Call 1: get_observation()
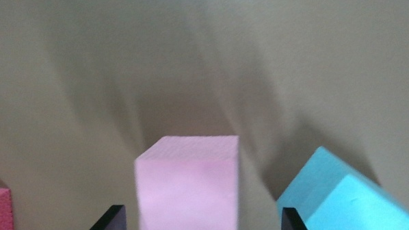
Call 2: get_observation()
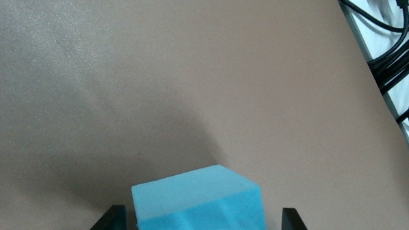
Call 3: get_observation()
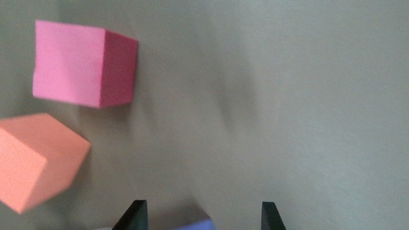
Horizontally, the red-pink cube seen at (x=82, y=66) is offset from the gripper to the left.
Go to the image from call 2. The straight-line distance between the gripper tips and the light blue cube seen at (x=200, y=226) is 45 mm.
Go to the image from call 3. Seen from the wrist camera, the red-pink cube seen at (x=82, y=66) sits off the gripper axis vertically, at 100 mm up.
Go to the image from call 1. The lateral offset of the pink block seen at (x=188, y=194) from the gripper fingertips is 9 mm left.
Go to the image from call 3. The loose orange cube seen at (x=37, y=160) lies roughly 157 mm from the fingertips.
